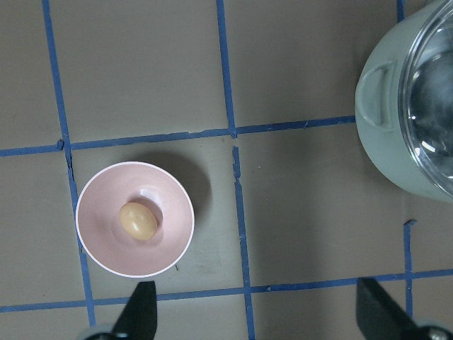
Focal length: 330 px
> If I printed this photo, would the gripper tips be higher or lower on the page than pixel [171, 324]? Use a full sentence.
The gripper tips are higher in the photo.
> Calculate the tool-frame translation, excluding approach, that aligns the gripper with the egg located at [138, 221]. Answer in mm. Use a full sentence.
To line the gripper up with the egg located at [138, 221] in its own frame, it should move 137 mm to the left and 42 mm down.
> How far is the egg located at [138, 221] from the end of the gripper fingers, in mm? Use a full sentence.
The egg located at [138, 221] lies roughly 315 mm from the fingertips.
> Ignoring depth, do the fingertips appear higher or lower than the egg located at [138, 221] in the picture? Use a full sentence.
In the picture, the fingertips appear lower than the egg located at [138, 221].
